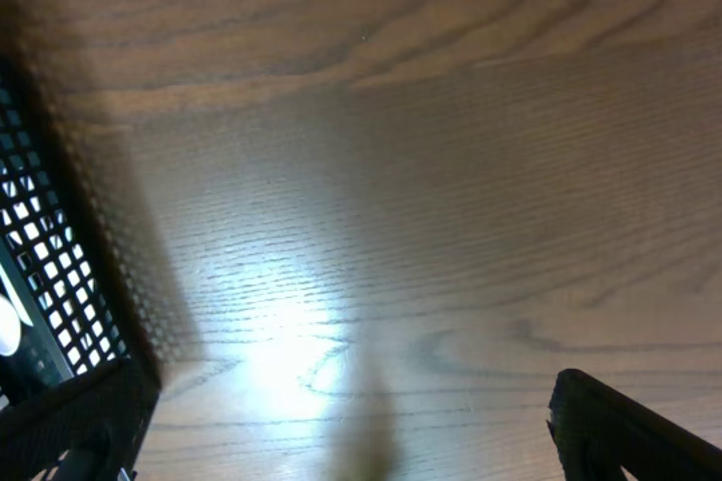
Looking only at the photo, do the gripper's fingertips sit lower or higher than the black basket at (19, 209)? lower
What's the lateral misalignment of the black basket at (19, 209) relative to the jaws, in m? 0.176 to the left
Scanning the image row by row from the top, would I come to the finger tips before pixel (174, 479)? yes
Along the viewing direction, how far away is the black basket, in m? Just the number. 0.232
